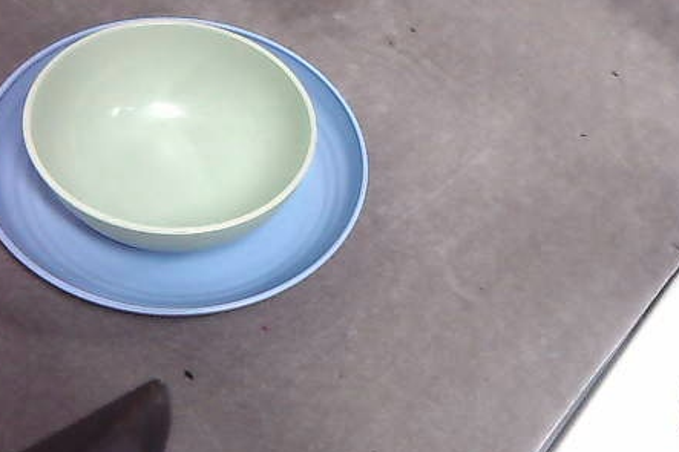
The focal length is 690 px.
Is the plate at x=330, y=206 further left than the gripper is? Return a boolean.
True

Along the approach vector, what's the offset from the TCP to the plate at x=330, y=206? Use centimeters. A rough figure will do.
28 cm

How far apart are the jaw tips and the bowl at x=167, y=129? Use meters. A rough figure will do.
0.34 m

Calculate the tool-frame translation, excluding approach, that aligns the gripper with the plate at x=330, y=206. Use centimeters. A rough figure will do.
6 cm to the left, then 6 cm down

